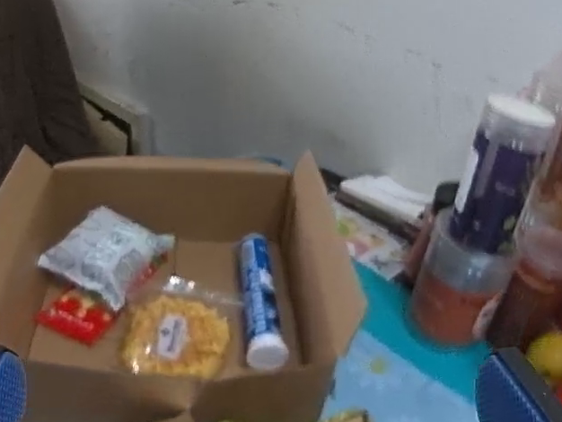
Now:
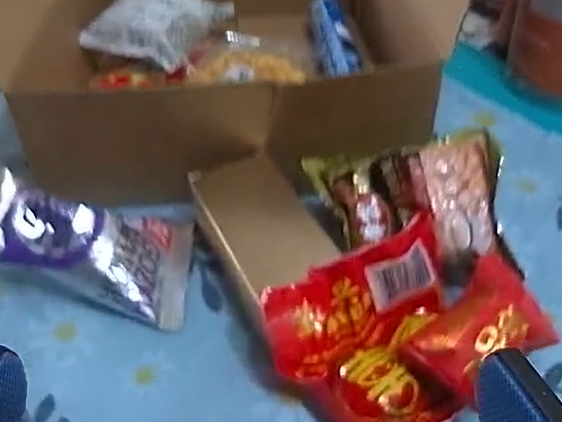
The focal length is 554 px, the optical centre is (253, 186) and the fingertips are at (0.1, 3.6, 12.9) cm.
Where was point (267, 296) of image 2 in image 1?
out of view
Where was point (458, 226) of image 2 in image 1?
out of view
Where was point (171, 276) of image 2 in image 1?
out of view
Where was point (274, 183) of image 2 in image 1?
out of view
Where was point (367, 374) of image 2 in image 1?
out of view
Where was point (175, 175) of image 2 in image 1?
[117, 419]
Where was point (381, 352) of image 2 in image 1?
out of view
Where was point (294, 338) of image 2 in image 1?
out of view
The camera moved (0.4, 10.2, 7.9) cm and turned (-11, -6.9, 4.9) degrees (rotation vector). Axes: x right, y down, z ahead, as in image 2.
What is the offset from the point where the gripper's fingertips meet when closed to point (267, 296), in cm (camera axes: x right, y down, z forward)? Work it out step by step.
Same point in image 1: out of view, so can't triangulate
Depth by eye ≈ 21.1 cm
Right of the camera = (x - centre x) * depth / focal length = (267 - 253) * 21.1 / 554 = 0.5 cm
Down from the camera = (y - centre y) * depth / focal length = (296 - 186) * 21.1 / 554 = 4.2 cm
From the fingertips = (right, down, depth) - fingertips = (0.5, 4.2, 21.1) - (0.1, 3.6, 12.9) = (0.4, 0.6, 8.2) cm
Between the fingers? no
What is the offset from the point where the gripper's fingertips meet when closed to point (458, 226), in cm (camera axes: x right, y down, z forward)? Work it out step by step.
Same point in image 1: out of view, so can't triangulate
Depth by eye ≈ 24.0 cm
Right of the camera ≈ 9.3 cm
Down from the camera ≈ 1.8 cm
From the fingertips = (right, down, depth) - fingertips = (9.3, 1.8, 24.0) - (0.1, 3.6, 12.9) = (9.2, -1.8, 11.1) cm
Between the fingers? no
